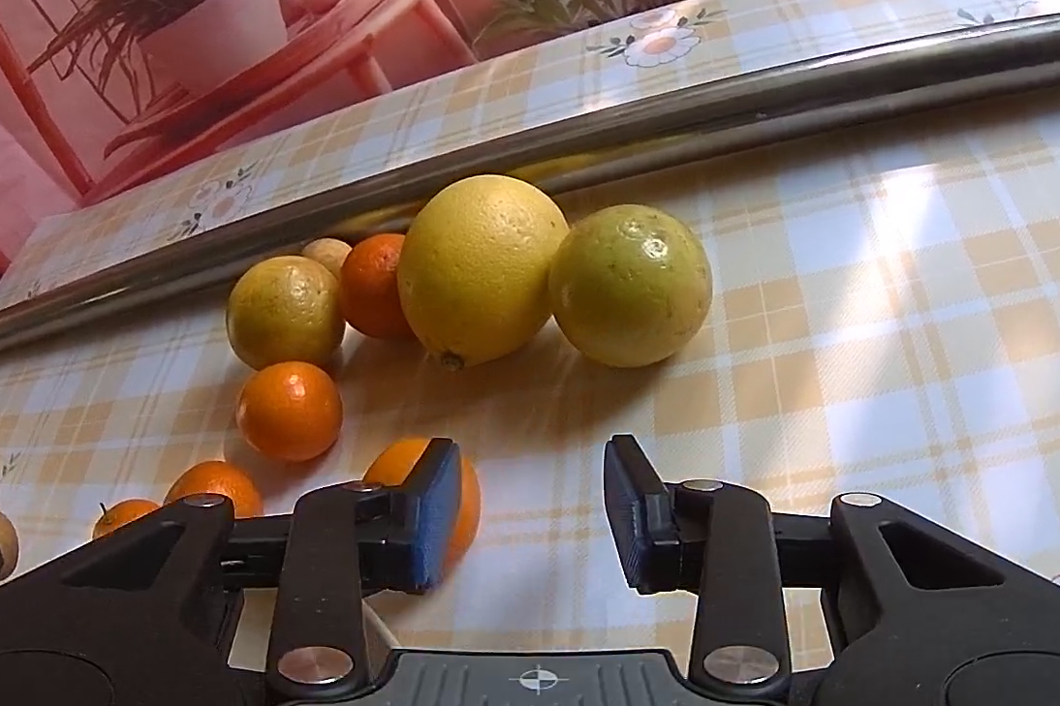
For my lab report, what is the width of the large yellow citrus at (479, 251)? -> Around 4.7cm, I'd say.
